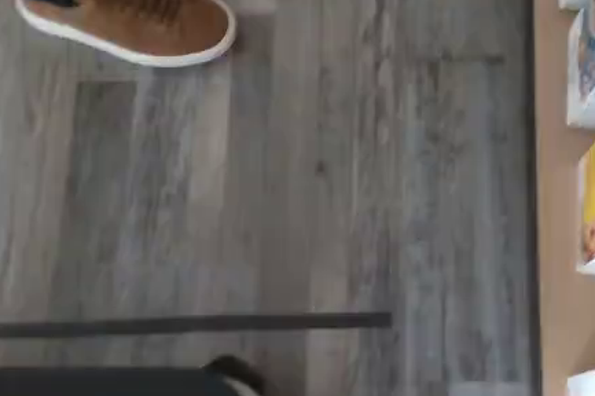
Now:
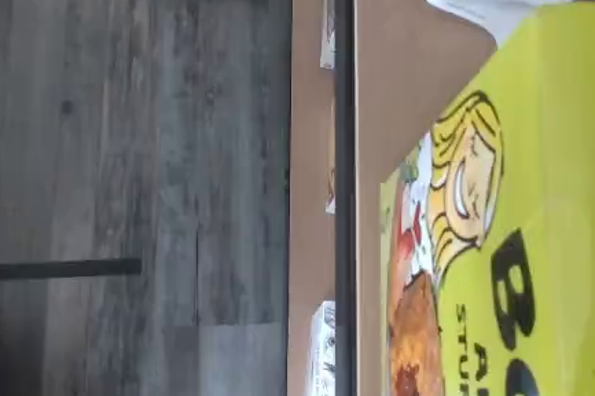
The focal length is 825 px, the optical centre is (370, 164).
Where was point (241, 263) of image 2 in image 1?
[486, 320]
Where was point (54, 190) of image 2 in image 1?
[311, 245]
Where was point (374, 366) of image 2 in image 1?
out of view
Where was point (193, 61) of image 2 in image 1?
[434, 120]
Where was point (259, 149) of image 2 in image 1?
[500, 206]
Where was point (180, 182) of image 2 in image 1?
[425, 238]
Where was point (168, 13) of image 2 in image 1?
[410, 75]
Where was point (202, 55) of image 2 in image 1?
[443, 115]
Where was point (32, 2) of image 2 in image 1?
[288, 69]
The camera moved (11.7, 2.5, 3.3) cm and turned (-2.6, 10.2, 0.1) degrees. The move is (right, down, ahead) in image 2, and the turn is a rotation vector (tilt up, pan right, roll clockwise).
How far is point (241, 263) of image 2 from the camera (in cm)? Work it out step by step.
Same point in image 1: (486, 320)
Lens distortion: small
With the camera's turn undone = (486, 320) rotated by (2.6, -10.2, -0.1) degrees = (338, 280)
Disparity in x = 338 - 241 = 97 px
Pixels from centre = 338 - 370 = -32 px
Depth = (focal length * move right - pixels from centre * move ahead) / disparity = (825 * 11.7 - (-32) * 3.3) / 97 = (9652.5 - (-105.6)) / 97 = 9758.1 / 97 = 100.6 cm
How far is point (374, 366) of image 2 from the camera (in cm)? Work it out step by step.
Same point in image 1: out of view, so can't triangulate
Depth by eye ~ 28.0 cm
